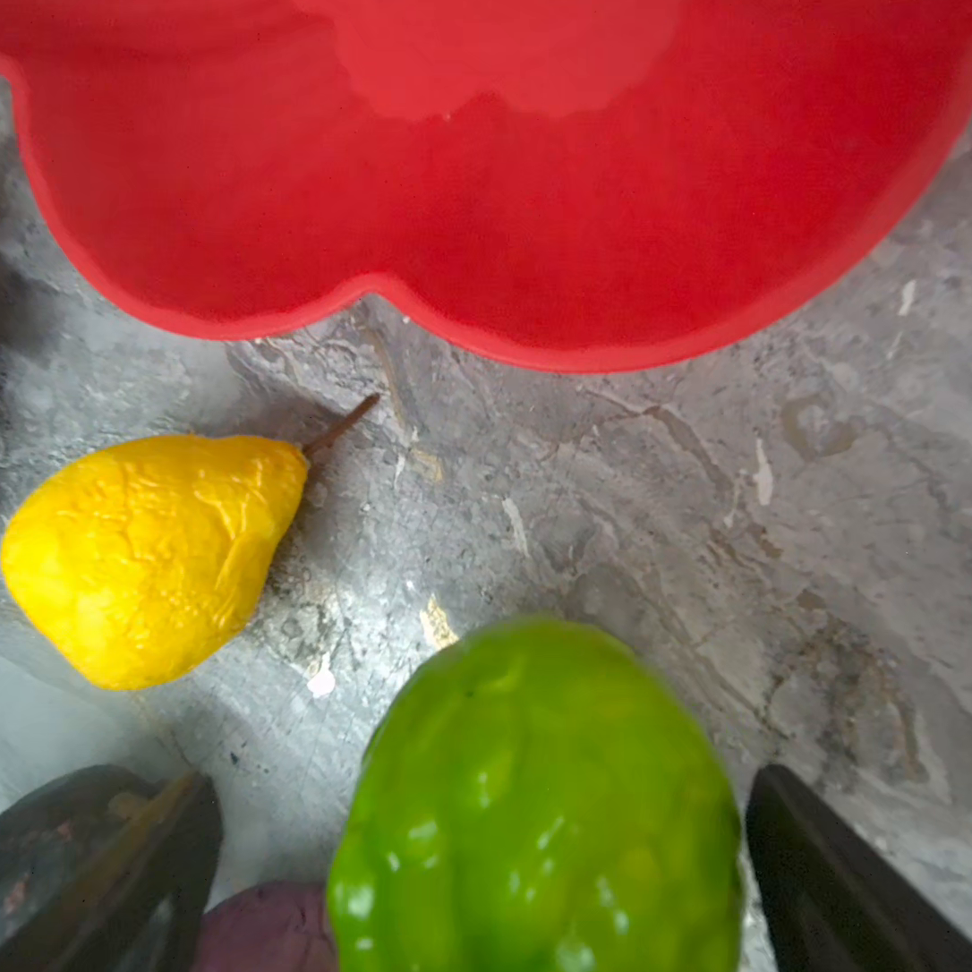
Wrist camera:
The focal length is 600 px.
(1) Does the red scalloped fruit bowl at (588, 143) lie left or right of the jaws?
Solution: right
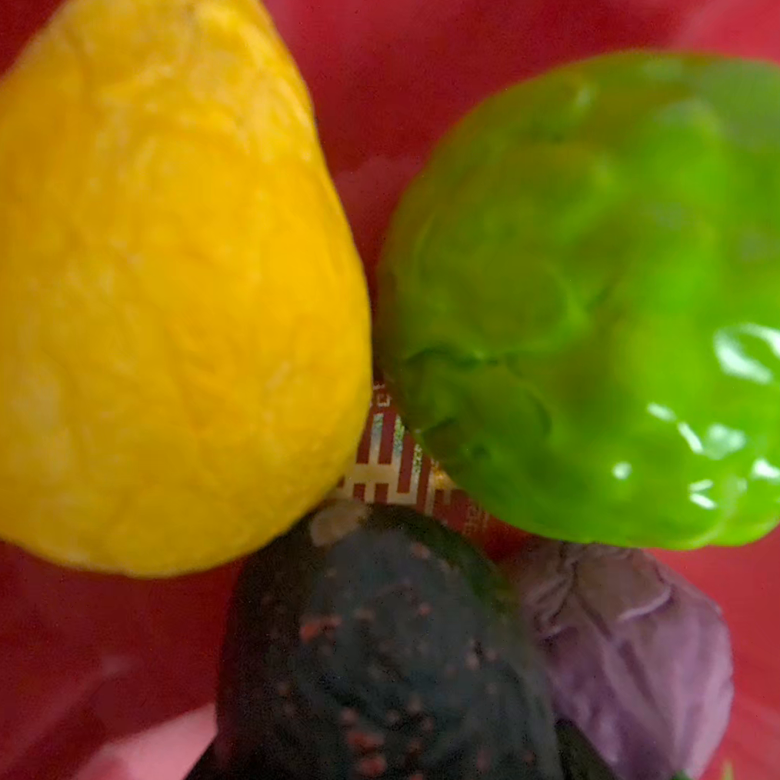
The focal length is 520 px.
(2) Does the bumpy green ball lie left or right of the jaws?
Solution: right
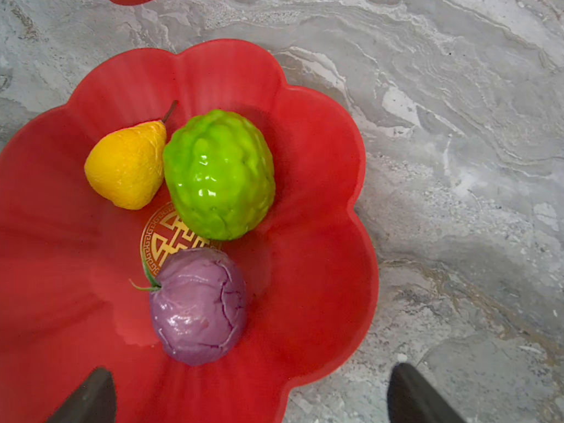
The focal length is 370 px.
(3) Does the gold emblem lie left or right of the jaws?
Solution: left
